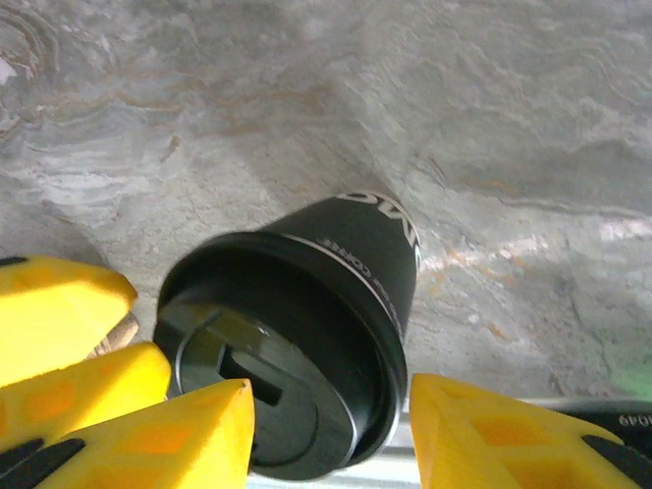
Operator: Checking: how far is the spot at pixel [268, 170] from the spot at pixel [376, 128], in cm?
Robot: 6.8
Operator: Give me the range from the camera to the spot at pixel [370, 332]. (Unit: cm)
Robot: 10.8
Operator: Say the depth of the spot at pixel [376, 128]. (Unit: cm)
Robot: 19.6
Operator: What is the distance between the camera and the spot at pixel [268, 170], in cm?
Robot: 22.9
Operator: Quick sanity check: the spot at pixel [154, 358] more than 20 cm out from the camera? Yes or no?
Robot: no
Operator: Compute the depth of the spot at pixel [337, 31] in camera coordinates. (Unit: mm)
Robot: 186
